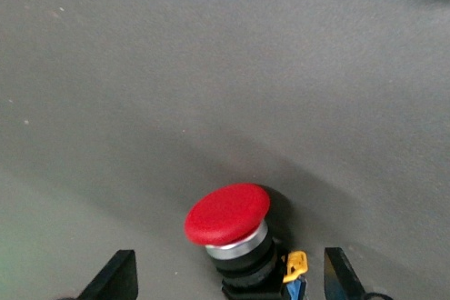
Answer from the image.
**Question:** distance from fingertips to the red-capped button?
**Answer:** 0.040 meters

